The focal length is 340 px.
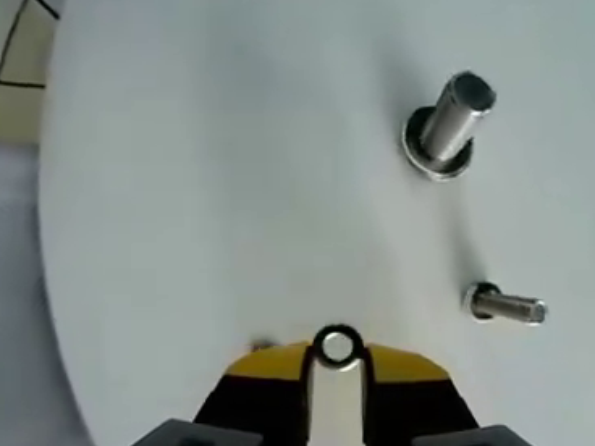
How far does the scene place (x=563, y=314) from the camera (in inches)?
5.64

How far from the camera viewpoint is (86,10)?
0.227m

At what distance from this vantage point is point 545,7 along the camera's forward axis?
167mm

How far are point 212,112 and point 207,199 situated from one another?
0.170 ft

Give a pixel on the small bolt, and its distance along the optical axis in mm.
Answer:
[506,307], 115 mm

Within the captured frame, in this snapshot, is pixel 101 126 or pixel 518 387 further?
pixel 101 126

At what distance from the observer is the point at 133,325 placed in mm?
179

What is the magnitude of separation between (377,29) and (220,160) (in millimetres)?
123

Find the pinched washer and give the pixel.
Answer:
[320,349]

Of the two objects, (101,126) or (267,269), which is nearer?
(267,269)

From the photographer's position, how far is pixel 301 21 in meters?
0.189

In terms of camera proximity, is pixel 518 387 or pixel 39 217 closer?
pixel 518 387

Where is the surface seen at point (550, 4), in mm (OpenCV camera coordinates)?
(190, -165, 166)

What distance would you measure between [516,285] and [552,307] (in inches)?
1.13

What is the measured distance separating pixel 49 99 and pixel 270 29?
19.4 centimetres

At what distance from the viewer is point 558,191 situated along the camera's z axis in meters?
0.152

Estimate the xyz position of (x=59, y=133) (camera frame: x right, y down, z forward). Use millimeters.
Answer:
(-183, -63, 208)

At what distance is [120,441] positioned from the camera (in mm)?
171

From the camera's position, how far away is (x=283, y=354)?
0.099m
